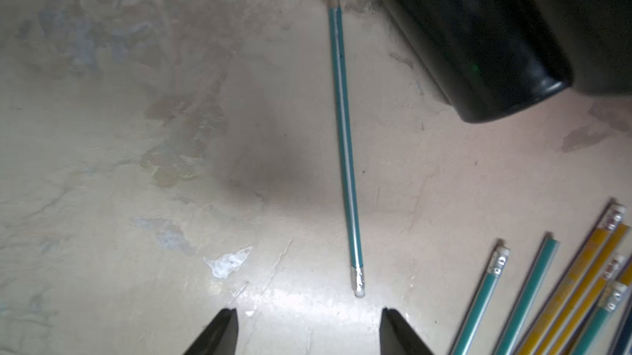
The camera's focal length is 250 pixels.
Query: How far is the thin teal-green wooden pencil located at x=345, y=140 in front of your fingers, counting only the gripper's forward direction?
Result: ~3.3 inches
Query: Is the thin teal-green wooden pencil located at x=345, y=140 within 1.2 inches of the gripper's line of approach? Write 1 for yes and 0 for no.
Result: 0
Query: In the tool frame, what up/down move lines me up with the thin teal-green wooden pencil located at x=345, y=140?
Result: up: 1.6 inches
